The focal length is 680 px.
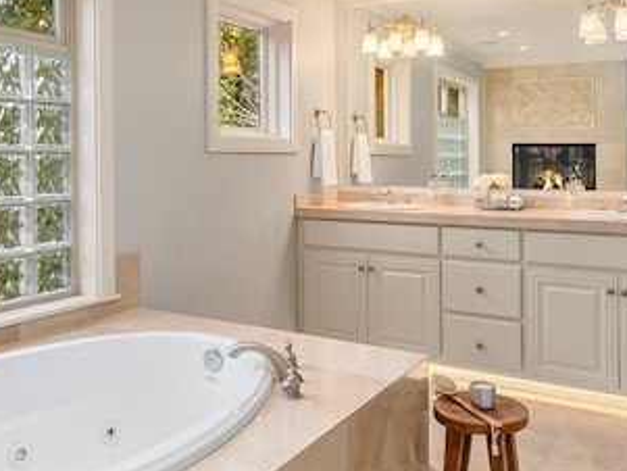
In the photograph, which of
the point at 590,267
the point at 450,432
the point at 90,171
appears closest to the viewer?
the point at 450,432

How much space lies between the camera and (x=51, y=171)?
2622 mm

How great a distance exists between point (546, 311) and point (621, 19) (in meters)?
1.51

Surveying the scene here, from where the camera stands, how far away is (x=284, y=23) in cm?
375

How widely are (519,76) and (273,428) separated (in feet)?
9.24

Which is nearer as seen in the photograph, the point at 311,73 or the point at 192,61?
the point at 192,61

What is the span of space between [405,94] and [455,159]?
0.53 metres

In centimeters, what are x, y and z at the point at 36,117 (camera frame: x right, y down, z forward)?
(-106, -45, 256)

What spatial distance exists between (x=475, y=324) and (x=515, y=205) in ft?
2.30

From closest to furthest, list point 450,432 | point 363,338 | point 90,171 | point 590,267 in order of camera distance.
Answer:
point 450,432, point 90,171, point 590,267, point 363,338

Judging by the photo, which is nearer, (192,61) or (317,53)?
(192,61)

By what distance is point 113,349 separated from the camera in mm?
2325

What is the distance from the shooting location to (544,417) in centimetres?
314

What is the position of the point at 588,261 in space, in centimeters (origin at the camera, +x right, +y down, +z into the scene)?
(126, 12, 312)

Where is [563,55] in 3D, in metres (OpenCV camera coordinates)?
(1.35, -0.97, 3.64)

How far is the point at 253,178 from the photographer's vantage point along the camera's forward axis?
138 inches

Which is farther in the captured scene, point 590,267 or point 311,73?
point 311,73

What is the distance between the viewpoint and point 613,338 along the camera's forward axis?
308 cm

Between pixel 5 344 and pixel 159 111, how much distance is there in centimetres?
115

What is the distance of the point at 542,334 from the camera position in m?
3.24

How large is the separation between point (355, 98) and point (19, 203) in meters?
2.29

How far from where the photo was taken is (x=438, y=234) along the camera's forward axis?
11.5 feet

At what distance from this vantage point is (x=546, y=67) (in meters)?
3.69
